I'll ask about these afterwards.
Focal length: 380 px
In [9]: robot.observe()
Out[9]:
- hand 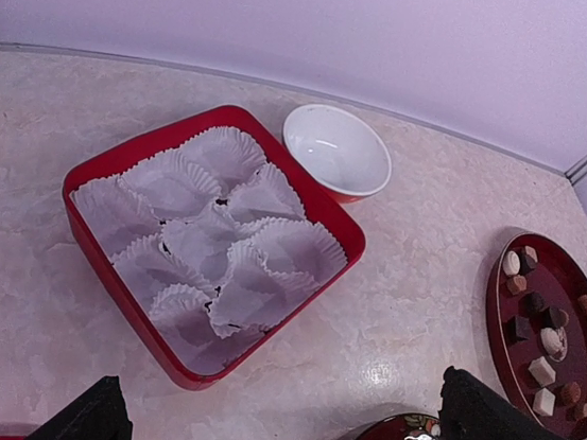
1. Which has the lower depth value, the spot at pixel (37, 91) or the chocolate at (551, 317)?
The spot at pixel (37, 91), by the look of it.
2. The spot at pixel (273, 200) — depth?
Roughly 33.8 centimeters.
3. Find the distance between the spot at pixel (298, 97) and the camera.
Roughly 46.9 centimeters from the viewpoint.
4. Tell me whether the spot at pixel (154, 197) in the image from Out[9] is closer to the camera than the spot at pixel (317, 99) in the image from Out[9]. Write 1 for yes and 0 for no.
1
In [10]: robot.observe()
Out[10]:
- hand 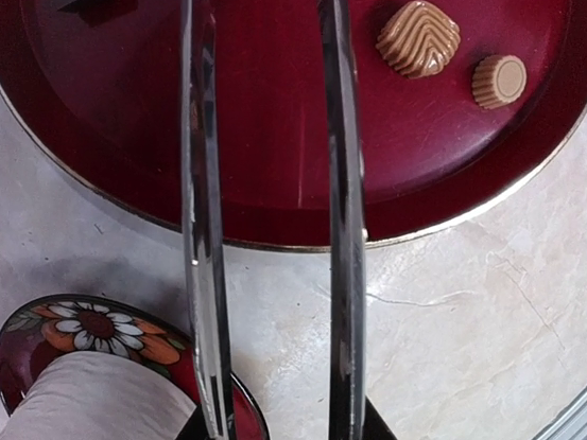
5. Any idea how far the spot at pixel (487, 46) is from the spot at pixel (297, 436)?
About 21.7 centimeters, straight-line.
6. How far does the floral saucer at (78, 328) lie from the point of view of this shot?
It's 15.4 centimeters away.
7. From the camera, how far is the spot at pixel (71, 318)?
Approximately 15.1 centimeters.
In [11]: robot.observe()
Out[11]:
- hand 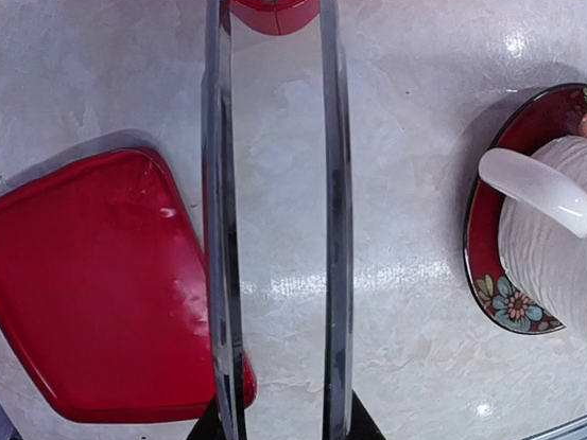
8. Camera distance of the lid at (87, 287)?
Its depth is about 21.3 centimeters.
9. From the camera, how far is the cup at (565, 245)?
13.2 centimeters.
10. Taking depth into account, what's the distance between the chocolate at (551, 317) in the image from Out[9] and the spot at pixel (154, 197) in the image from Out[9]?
About 48.6 centimeters, straight-line.
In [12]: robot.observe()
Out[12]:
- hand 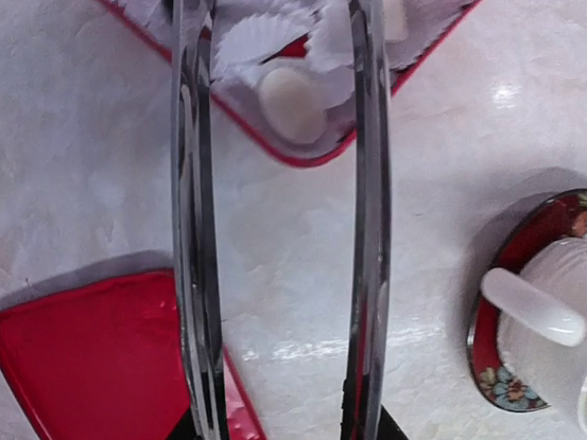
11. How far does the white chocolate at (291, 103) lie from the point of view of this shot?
It's about 17.4 centimeters away.
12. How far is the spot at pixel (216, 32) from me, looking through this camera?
Roughly 16.0 centimeters from the viewpoint.
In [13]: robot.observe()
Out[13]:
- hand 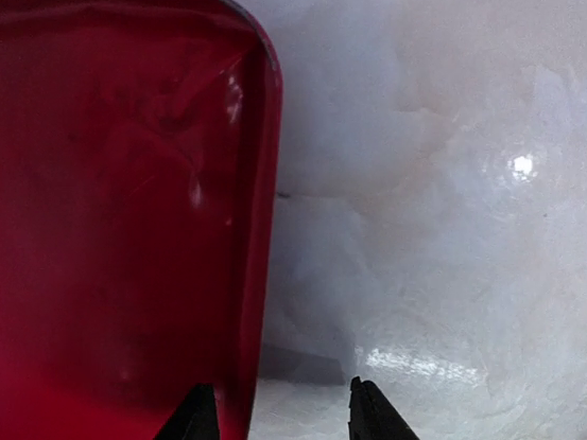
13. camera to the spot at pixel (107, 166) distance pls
About 8.4 centimeters.
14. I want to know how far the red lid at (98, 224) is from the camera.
About 8.7 centimeters from the camera.
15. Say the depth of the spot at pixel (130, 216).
Somewhere near 8.7 centimeters.
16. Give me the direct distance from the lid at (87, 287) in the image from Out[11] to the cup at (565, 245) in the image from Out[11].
Around 26.4 centimeters.
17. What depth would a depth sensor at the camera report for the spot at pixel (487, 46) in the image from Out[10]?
I'd say 13.7 centimeters.
